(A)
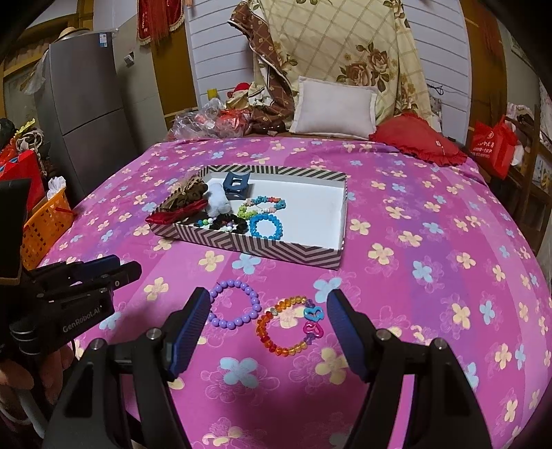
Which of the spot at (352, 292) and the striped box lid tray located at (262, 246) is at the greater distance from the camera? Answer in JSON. {"value": "striped box lid tray located at (262, 246)"}
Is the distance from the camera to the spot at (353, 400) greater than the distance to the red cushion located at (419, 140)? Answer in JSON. {"value": false}
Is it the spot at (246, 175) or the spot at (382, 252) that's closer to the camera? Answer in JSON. {"value": "spot at (382, 252)"}
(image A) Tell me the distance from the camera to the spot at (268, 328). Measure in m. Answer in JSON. {"value_m": 0.211}
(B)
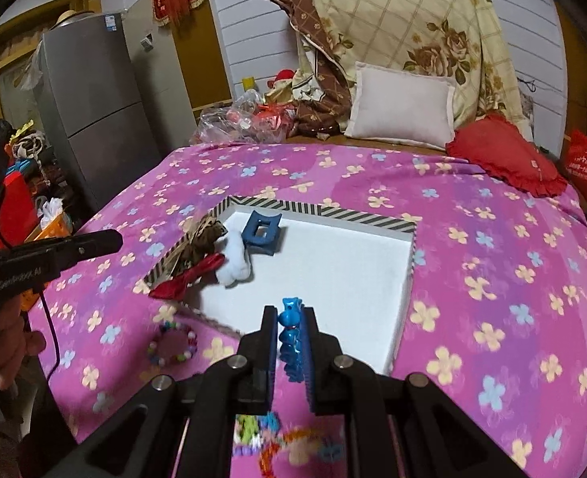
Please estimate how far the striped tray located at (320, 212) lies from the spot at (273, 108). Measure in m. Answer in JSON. {"value_m": 0.754}
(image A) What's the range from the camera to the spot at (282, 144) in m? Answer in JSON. {"value_m": 0.658}
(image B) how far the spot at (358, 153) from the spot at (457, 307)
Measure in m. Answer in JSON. {"value_m": 0.484}
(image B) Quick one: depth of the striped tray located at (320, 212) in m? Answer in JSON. {"value_m": 0.374}
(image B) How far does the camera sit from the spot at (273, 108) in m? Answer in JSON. {"value_m": 0.921}
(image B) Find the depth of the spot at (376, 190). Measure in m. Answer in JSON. {"value_m": 0.456}
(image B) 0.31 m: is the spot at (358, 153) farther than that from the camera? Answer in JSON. {"value": true}
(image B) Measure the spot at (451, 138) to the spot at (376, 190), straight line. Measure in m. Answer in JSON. {"value_m": 0.516}
